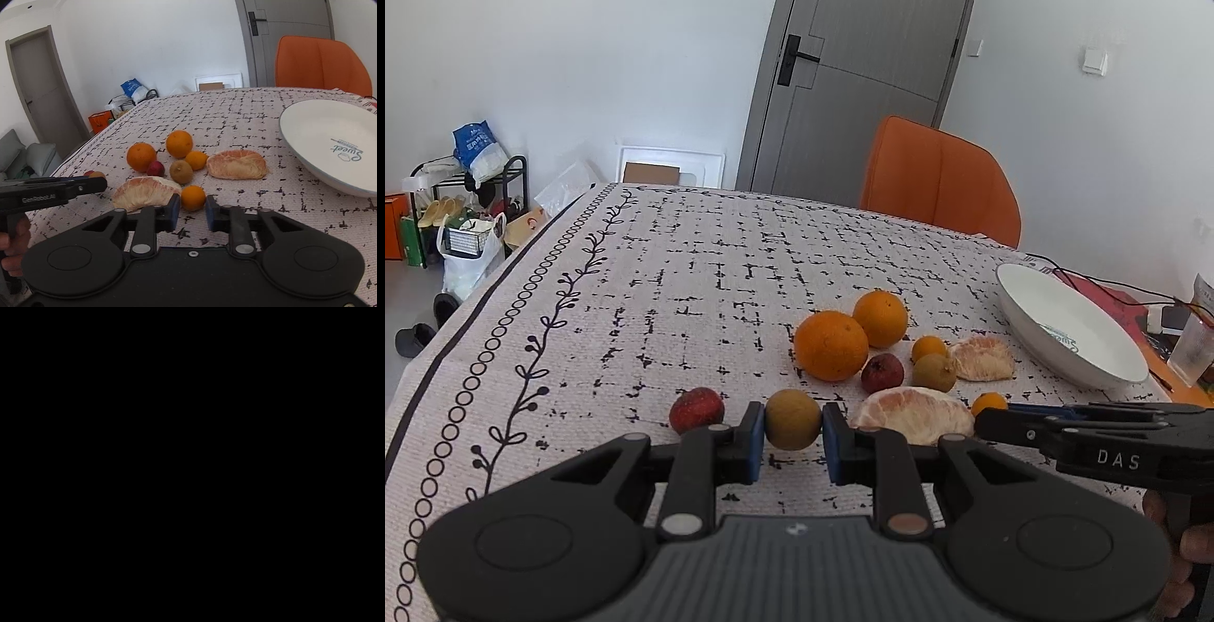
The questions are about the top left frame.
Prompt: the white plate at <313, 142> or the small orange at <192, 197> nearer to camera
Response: The small orange.

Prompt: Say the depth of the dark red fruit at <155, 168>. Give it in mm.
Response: About 208mm.

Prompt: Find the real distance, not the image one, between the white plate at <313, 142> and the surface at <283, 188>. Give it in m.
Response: About 0.095m.

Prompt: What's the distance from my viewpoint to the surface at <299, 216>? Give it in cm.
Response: About 13.2cm.

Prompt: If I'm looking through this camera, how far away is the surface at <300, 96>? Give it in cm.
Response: About 32.2cm.

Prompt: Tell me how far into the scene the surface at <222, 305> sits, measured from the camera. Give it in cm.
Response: About 3.2cm.

